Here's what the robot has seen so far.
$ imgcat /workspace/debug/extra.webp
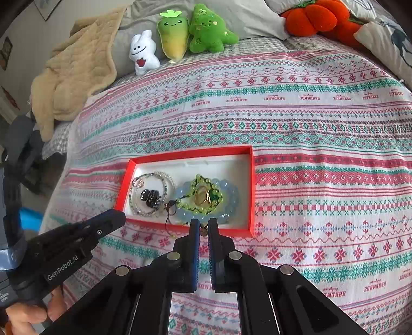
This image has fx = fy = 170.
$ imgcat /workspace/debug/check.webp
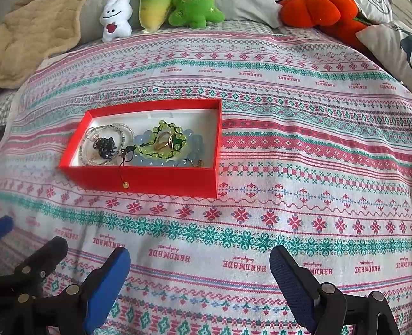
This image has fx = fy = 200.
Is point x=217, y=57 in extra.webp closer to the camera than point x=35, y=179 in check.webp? nope
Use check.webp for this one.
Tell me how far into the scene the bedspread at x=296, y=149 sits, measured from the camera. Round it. 22 cm
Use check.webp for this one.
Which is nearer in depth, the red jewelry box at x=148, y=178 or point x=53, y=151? the red jewelry box at x=148, y=178
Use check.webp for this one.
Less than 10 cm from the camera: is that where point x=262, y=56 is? nope
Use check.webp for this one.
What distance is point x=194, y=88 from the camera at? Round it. 30 cm
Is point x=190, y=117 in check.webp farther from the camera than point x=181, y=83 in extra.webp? nope
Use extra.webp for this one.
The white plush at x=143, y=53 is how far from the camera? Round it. 49 cm
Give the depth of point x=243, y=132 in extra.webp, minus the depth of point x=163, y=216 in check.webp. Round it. 6 cm
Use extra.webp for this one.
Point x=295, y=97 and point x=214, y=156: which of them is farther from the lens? point x=295, y=97
